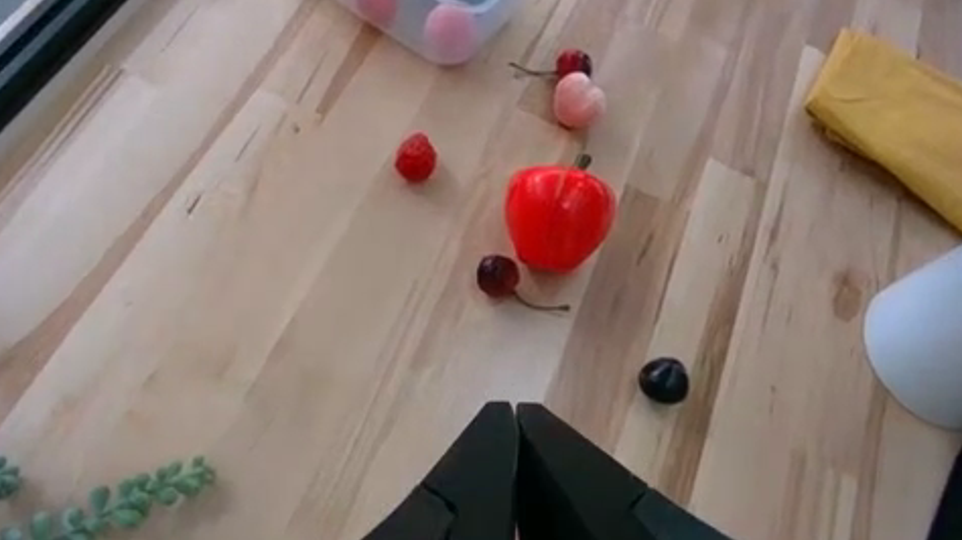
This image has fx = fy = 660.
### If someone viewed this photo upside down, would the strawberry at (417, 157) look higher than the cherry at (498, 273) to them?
no

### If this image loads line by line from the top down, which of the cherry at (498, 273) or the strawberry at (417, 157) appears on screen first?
the strawberry

